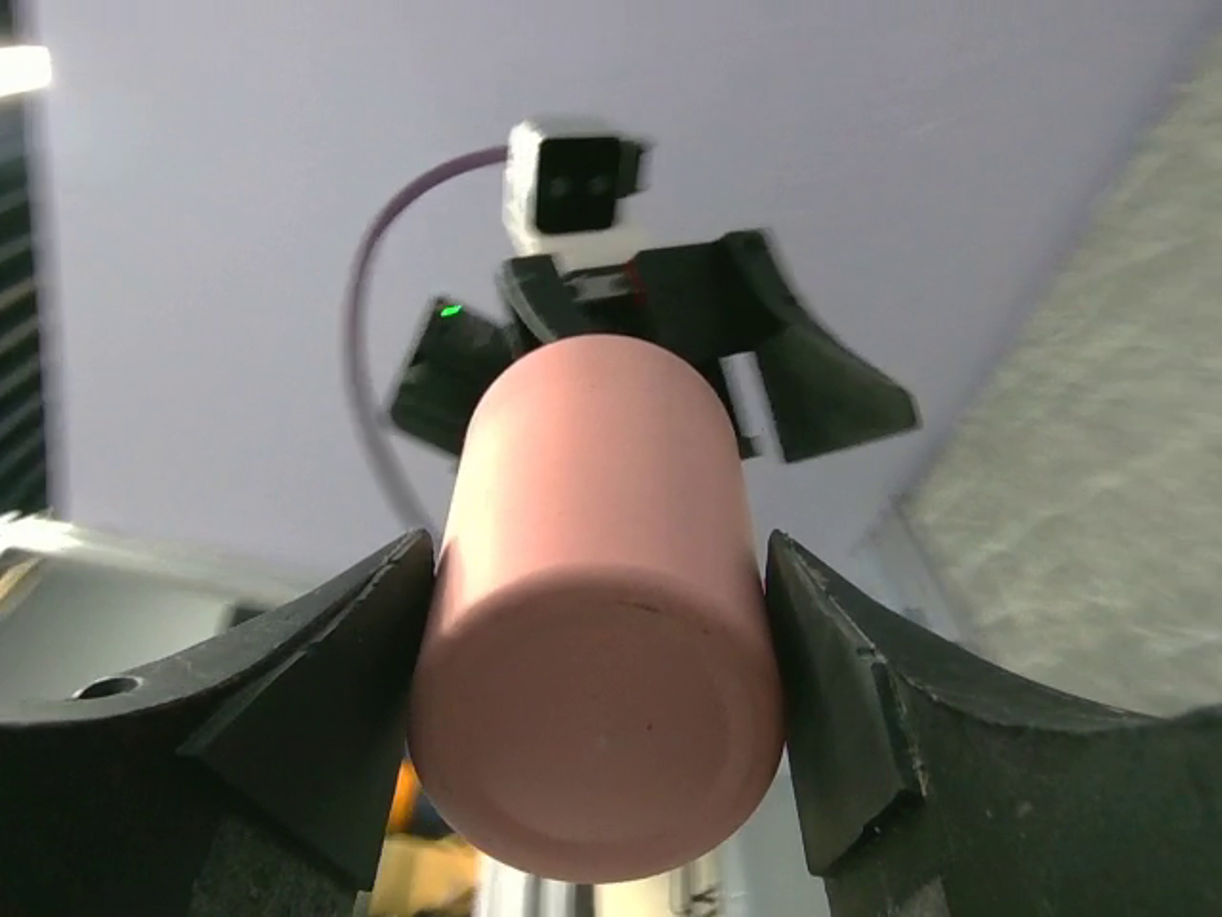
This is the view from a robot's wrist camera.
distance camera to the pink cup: 5 inches
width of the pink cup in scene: 2 inches
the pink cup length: 5 inches
